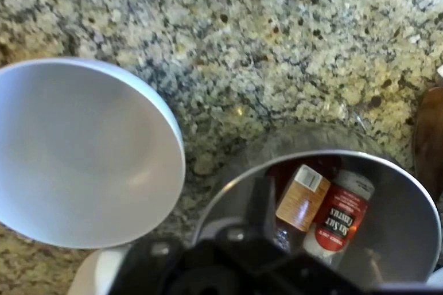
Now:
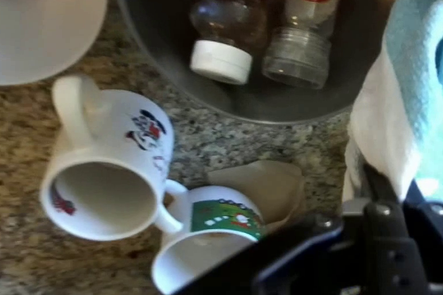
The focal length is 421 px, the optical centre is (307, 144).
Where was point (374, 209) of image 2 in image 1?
on the gripper
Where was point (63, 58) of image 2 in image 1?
[120, 238]
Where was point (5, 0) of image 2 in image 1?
[88, 172]
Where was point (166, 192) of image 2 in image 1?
out of view
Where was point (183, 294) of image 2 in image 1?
on the gripper
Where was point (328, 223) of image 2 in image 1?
on the gripper
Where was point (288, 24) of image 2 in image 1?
hidden
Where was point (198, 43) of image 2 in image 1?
hidden
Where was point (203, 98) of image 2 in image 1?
out of view
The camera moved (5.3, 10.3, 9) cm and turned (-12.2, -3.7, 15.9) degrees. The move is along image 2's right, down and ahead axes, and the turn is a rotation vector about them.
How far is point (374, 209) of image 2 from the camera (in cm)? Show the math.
Match in image 1: it moves with the camera, so can't triangulate
Estimated depth ≈ 12.7 cm
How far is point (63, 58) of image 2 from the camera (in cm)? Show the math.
Match in image 1: (120, 238)
Lens distortion: small
Without the rotation = (120, 238) rotated by (12.2, 3.7, -15.9) degrees = (176, 188)
Shift in y = 188 − 58 = 130 px
Pixels from centre = 188 − 144 = 44 px
Depth = (focal length × move down − pixels from centre × move ahead) ÷ shift = (421 × 10.3 − 44 × 9) ÷ 130 = (4336.3 − 396) ÷ 130 = 3940.3 ÷ 130 = 30.3 cm
